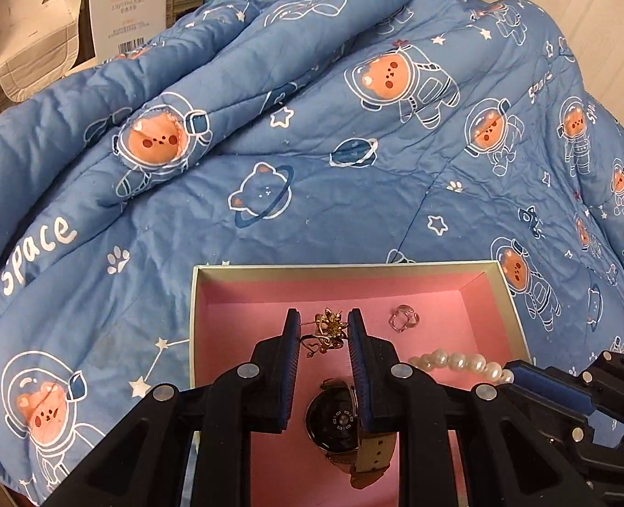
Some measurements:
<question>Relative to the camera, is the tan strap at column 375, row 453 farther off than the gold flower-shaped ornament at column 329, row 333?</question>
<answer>No.</answer>
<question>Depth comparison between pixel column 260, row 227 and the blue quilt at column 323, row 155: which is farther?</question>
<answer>blue quilt at column 323, row 155</answer>
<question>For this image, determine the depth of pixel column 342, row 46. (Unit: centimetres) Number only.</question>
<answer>20.7</answer>
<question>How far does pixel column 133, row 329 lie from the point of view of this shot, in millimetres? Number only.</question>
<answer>138</answer>
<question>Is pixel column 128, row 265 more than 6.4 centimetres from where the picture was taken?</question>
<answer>Yes.</answer>
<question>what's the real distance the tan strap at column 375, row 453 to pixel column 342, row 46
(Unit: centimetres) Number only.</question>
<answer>29.5</answer>
